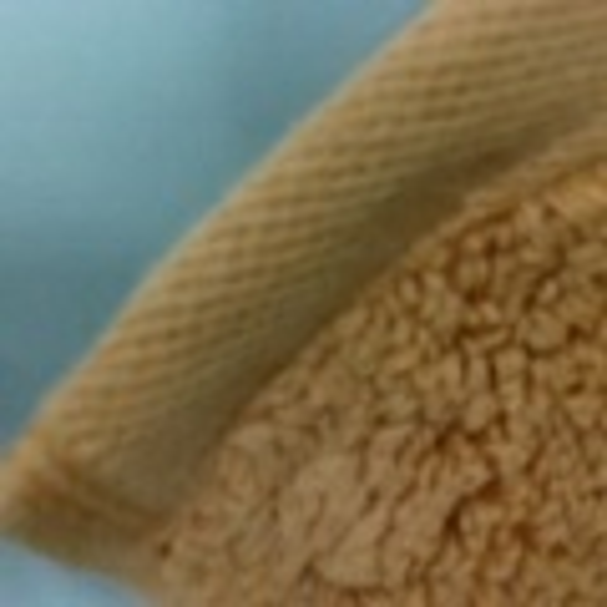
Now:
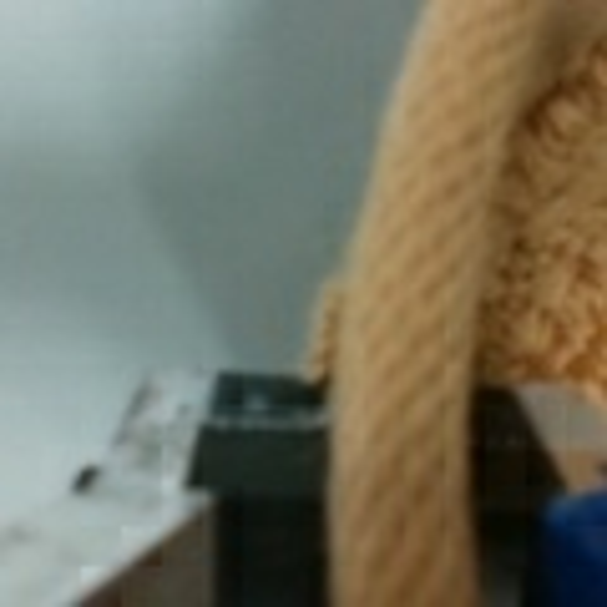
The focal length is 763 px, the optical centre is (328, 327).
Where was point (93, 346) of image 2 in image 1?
out of view
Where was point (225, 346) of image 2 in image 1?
out of view
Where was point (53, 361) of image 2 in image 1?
out of view
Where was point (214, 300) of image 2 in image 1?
out of view
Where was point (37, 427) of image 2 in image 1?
out of view
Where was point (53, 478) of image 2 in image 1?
out of view
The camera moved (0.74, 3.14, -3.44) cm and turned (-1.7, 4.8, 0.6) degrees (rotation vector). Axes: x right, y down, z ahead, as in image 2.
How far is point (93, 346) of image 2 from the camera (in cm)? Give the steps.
In image 1: out of view, so can't triangulate
Depth ≈ 11.1 cm
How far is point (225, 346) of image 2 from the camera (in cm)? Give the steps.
In image 1: out of view, so can't triangulate
Depth ≈ 10.9 cm
